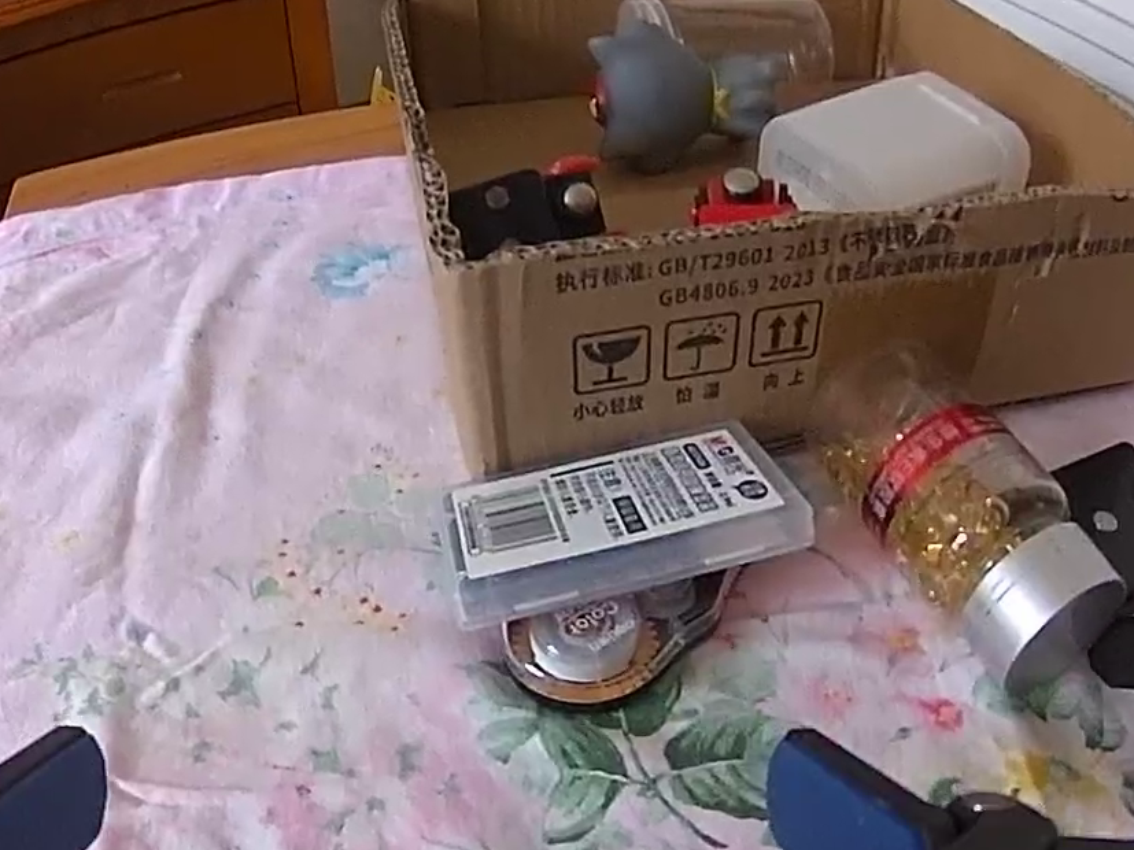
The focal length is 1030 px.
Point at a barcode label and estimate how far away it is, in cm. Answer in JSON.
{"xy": [695, 481], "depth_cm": 24.8}
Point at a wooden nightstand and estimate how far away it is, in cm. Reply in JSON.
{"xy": [140, 41], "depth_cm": 102.1}
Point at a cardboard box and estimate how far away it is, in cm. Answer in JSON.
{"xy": [657, 326], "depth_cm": 24.8}
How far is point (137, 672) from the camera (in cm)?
25.0
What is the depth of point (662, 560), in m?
0.230
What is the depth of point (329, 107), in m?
1.170
